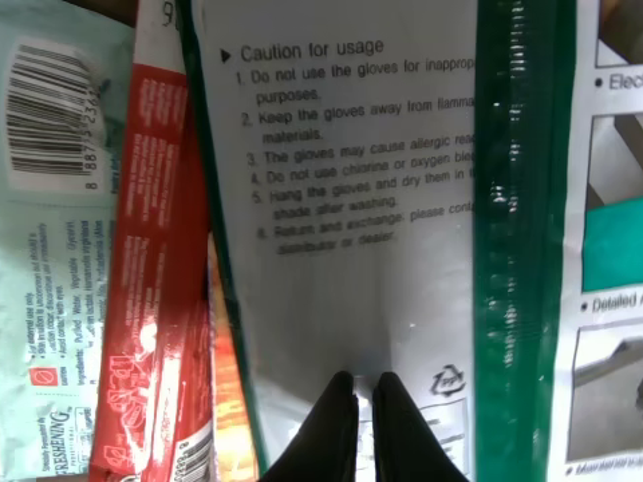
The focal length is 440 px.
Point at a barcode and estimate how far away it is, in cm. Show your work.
Location: (55, 151)
Opposite edges: (54, 44), (54, 189)
Apparent size = 189 - 44 = 145 px
True size ~ 2.7 cm
Depth = focal length * true size / apparent size = 440 * 2.7 / 145 = 8.2 cm
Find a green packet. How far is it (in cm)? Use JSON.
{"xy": [28, 58], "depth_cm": 7.9}
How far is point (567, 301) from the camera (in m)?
0.101
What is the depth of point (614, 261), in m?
0.100
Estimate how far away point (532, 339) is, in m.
0.101
